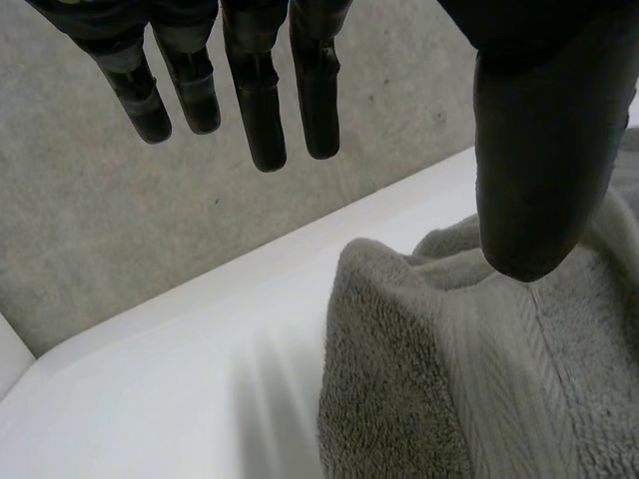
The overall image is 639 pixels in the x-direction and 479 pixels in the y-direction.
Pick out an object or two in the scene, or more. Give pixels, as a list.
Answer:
- towel [449,379]

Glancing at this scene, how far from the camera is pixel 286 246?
606 millimetres

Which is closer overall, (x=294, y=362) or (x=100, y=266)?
(x=294, y=362)

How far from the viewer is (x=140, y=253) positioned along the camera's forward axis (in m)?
0.627

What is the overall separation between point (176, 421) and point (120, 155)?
1.462 feet

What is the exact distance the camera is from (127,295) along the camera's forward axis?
636 mm

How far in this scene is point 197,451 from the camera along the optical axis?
0.248 metres

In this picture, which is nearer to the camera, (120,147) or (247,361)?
(247,361)

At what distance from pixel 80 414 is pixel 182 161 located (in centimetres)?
38.2

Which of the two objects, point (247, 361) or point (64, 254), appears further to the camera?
point (64, 254)

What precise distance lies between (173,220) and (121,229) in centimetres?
7.9

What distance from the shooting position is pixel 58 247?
594 millimetres

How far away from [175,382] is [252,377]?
0.287ft

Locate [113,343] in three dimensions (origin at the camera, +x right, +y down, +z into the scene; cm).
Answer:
(-27.0, 13.2, 50.7)

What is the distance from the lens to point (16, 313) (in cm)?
59.7

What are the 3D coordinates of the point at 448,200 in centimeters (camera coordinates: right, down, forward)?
(16.4, -5.5, 50.1)

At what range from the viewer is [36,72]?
0.538m

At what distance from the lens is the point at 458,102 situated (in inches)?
28.09
